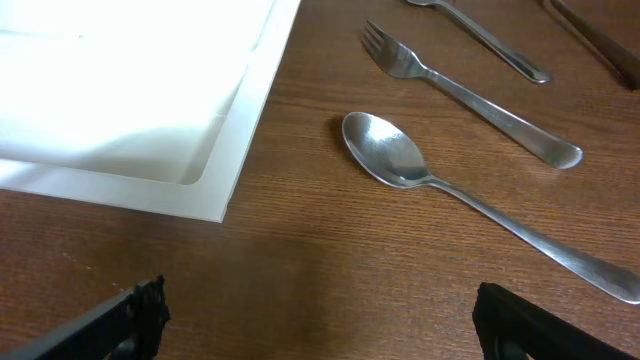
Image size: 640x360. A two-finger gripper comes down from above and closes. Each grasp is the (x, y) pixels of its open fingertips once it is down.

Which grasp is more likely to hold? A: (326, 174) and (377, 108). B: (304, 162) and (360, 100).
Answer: A

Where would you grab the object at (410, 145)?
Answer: [[345, 199], [413, 117]]

